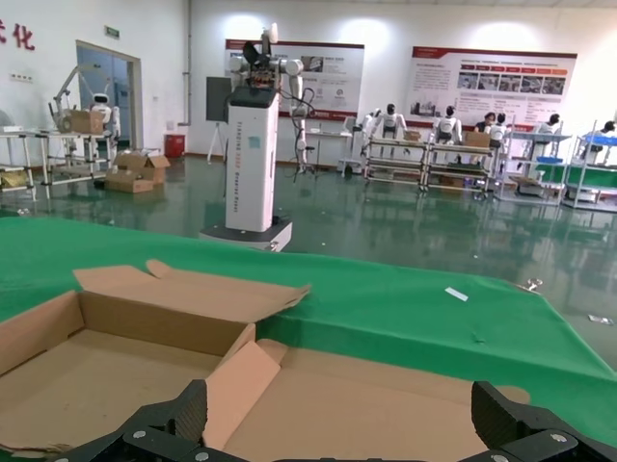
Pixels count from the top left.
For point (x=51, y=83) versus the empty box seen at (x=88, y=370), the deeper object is point (x=51, y=83).
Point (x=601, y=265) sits 3.30m from the camera.
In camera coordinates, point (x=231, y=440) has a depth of 0.32m.
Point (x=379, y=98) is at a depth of 6.31m.
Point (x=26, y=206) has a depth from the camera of 3.77m.
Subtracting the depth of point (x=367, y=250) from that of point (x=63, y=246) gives -2.48m.
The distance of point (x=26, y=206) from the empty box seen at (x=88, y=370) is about 4.27m.
